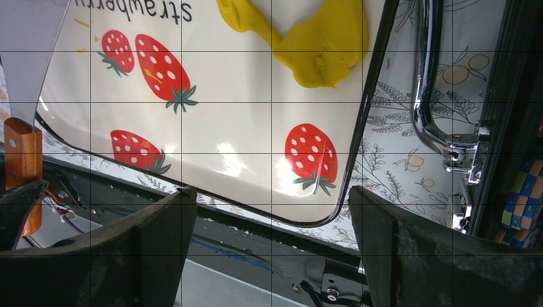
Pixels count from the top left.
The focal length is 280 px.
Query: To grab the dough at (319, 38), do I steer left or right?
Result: Right.
